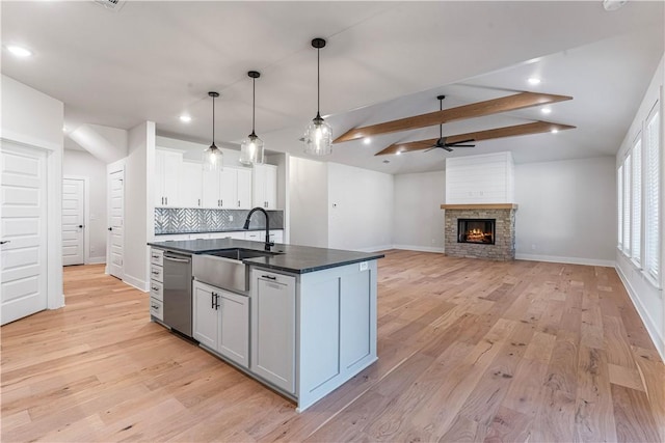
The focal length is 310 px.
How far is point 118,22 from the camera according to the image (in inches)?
94.7

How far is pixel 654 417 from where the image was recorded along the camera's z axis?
194cm

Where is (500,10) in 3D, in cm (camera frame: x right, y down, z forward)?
(119, -149, 222)

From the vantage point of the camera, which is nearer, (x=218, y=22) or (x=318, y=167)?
(x=218, y=22)

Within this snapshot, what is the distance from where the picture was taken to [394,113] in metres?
6.58

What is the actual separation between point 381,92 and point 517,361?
3145 mm

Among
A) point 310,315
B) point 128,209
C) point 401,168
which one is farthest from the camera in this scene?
point 401,168

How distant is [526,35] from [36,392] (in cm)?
452

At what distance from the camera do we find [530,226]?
8430 mm

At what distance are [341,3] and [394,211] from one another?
9.30 m

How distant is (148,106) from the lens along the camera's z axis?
14.0 ft

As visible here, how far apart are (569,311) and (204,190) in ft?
19.9

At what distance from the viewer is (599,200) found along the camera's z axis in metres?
7.54

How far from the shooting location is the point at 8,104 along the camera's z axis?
11.4 feet

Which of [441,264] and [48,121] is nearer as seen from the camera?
[48,121]

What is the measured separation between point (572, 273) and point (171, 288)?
7478 millimetres

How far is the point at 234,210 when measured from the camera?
686 centimetres

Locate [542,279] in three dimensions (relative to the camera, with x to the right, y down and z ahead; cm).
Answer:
(399, 110, 597)

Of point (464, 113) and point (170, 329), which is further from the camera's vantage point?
point (464, 113)

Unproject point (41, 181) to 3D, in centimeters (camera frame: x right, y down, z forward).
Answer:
(-366, -51, 394)

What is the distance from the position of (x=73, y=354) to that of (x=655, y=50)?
5.86 m

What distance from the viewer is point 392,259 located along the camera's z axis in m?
8.48

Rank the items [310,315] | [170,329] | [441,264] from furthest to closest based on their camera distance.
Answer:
[441,264], [170,329], [310,315]
